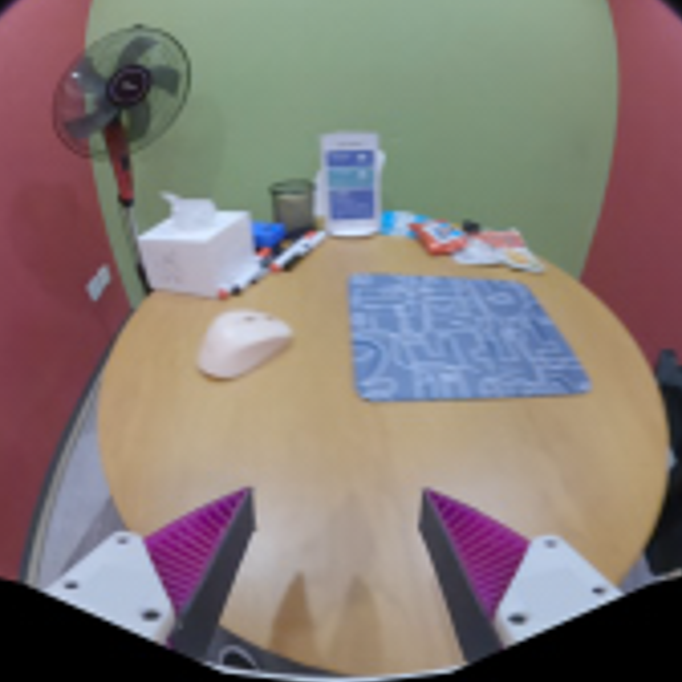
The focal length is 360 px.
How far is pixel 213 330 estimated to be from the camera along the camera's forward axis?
371 millimetres

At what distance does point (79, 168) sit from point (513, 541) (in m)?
1.67

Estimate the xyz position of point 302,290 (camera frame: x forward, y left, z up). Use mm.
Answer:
(508, 55, 74)

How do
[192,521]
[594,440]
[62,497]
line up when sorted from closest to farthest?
[192,521]
[594,440]
[62,497]

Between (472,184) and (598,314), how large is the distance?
1.06 m

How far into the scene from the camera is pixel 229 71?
981mm

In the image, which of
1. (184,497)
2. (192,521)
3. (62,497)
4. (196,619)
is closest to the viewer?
(196,619)

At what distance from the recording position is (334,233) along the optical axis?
64.8 centimetres

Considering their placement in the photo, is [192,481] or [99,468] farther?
[99,468]

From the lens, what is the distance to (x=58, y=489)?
2.873ft

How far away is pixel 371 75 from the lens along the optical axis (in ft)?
3.41

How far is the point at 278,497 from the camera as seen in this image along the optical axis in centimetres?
26.6

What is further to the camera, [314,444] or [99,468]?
[99,468]

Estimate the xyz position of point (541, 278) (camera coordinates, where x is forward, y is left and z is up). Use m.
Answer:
(0.569, -0.367, 0.120)

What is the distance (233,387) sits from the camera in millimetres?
361

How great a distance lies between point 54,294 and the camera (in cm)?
99.7

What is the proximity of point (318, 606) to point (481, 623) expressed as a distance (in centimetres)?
18.2

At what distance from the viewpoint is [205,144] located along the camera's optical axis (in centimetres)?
117.0

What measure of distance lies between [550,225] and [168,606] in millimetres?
1850

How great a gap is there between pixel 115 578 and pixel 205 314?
43.0 centimetres

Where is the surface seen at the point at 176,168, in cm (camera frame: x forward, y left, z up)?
(121.7, 66.6, 71.9)

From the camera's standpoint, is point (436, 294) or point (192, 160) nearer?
point (436, 294)

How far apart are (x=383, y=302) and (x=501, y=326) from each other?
0.537 ft
